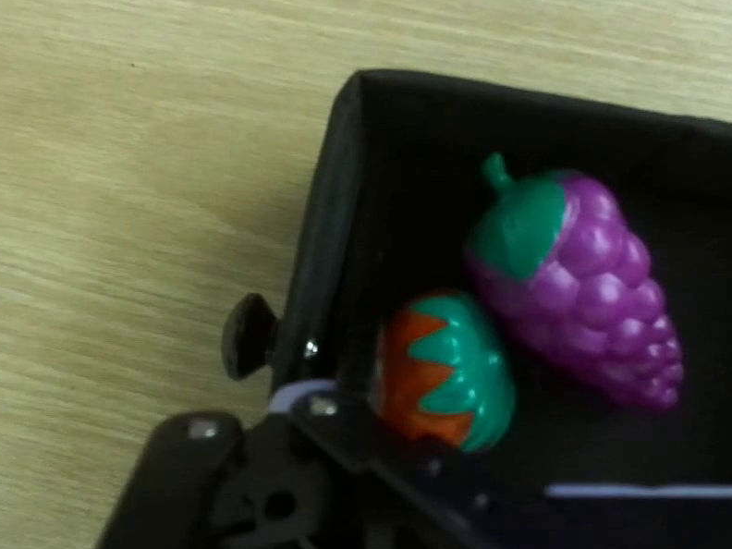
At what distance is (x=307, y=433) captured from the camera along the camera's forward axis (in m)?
0.111

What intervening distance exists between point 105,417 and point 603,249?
16.3 centimetres

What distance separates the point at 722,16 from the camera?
0.210 m

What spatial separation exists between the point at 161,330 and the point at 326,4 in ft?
0.392

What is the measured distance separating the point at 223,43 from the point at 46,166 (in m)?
0.070

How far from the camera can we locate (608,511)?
0.299 ft

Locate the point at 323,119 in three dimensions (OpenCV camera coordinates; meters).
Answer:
(-0.013, -0.051, 0.225)

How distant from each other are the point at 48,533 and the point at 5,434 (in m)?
0.034

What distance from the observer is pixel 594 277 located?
0.163 metres

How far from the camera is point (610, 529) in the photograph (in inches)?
3.40

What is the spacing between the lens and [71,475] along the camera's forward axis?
0.228m

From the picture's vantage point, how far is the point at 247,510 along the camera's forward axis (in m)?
0.114

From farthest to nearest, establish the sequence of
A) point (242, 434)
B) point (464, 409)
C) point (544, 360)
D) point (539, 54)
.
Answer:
point (539, 54) → point (544, 360) → point (464, 409) → point (242, 434)

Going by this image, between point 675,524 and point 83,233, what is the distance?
0.201 m

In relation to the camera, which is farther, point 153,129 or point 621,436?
point 153,129

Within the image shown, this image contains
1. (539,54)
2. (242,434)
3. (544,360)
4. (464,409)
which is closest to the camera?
(242,434)

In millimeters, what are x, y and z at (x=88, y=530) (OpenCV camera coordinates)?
(-86, 80, 226)

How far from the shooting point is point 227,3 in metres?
0.229

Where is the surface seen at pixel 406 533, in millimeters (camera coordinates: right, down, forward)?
(6, 36, 94)

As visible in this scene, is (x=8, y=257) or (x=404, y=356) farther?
(x=8, y=257)

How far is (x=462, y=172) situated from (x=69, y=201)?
12.8cm

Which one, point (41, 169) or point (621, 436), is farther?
point (41, 169)

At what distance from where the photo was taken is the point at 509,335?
188 millimetres
